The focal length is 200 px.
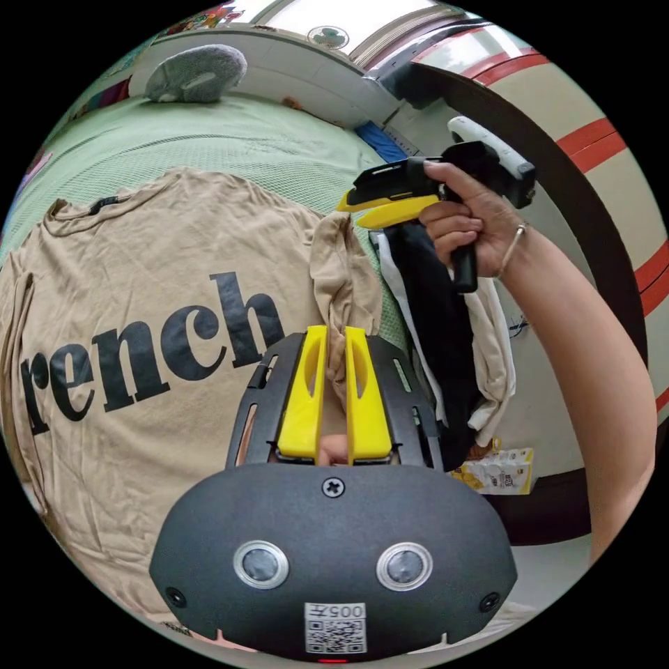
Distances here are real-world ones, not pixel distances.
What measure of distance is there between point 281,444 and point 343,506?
31 mm

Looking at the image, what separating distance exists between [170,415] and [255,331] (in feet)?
0.346

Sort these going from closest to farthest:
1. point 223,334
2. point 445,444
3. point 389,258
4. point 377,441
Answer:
point 377,441 < point 223,334 < point 445,444 < point 389,258

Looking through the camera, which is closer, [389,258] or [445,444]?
[445,444]

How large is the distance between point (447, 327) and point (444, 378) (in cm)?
6.6

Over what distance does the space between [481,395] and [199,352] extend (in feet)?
1.057

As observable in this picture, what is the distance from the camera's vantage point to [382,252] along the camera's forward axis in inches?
11.32

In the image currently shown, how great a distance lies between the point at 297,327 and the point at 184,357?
111mm

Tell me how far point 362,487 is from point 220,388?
14.2 cm

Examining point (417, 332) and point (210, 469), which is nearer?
point (210, 469)

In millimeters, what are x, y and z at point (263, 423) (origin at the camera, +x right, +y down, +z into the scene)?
(-29, 33, 69)

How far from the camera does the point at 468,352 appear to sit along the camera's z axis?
0.721ft

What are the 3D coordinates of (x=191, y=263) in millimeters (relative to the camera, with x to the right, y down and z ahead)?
(-144, -74, 153)

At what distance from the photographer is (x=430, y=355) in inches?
9.65

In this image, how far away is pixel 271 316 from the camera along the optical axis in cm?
18.5

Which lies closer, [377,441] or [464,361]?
[377,441]

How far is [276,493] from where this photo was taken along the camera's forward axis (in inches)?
1.72

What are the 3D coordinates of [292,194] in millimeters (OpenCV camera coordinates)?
(-74, -233, 262)

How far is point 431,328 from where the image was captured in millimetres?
244

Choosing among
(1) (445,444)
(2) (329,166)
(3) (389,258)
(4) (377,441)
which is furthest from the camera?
(2) (329,166)

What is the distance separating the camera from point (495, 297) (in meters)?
0.207

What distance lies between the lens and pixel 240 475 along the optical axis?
47mm

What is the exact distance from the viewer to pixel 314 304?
0.214m
